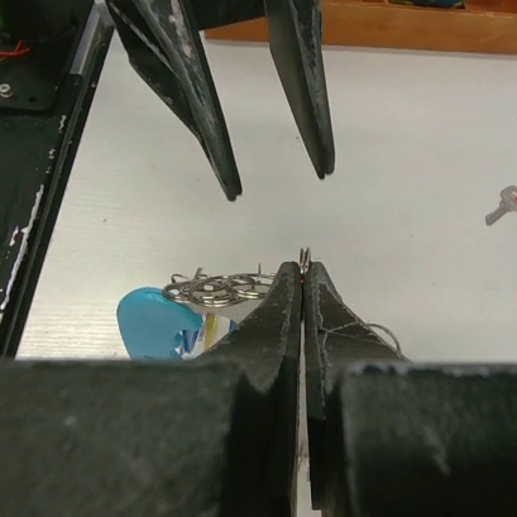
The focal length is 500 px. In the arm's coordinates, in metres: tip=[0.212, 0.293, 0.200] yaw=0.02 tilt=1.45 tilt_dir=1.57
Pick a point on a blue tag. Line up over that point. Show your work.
Blue tag: at (161, 328)
Where the gripper would land: (250, 400)
Gap right in the picture ≈ -0.047 m
Gap up in the picture ≈ 0.002 m
Picture right, in the arm's axes = (cos(yaw), sin(yaw)) = (cos(0.02), sin(0.02)) = (1.000, 0.020)
Picture up, in the arm's axes = (-sin(yaw), cos(yaw)) = (-0.020, 1.000)
Move = gap right · picture right + gap up · picture up = -0.047 · (1.000, 0.020) + 0.002 · (-0.020, 1.000) = (-0.047, 0.001) m
Target = tip + move = (0.212, 0.293) + (-0.047, 0.001) = (0.165, 0.294) m
Distance to move = √((-0.047)² + 0.001²) = 0.047 m
Lined up before moving (within 0.02 m)? 0.047 ≥ 0.02, so no
